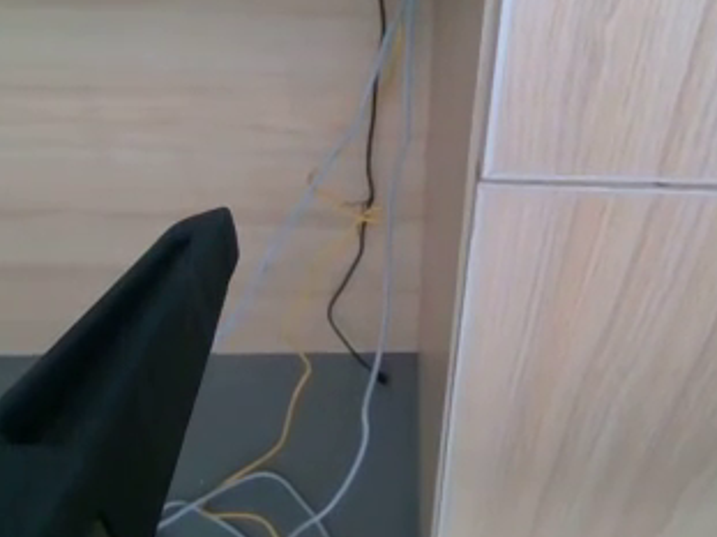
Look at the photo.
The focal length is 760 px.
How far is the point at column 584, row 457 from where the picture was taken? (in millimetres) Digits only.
581
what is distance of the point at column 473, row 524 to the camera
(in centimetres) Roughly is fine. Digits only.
68
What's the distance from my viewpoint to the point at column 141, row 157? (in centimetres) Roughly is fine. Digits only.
104
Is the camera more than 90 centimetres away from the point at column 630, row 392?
No
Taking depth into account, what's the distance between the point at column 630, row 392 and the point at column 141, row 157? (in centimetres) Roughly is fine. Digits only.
73
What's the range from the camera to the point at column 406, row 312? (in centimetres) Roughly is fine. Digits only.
122
